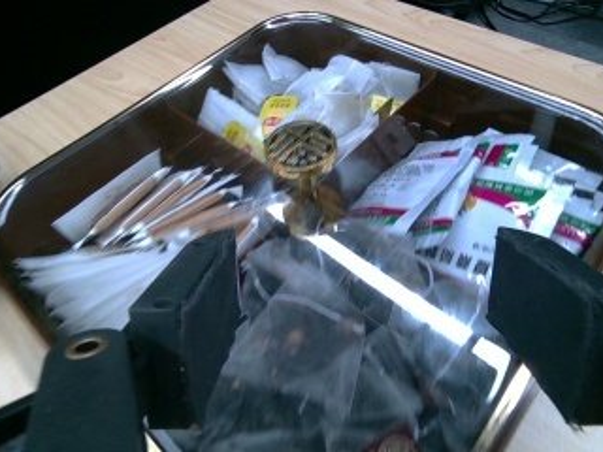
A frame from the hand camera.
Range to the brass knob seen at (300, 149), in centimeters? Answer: 18.2 centimeters
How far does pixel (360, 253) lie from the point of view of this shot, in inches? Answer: 7.1 inches
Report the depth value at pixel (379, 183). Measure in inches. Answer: 9.6 inches
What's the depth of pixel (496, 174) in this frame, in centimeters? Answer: 20.9 centimeters
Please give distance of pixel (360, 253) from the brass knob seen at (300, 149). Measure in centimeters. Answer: 5.3 centimeters
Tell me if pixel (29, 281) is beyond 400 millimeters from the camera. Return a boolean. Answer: false
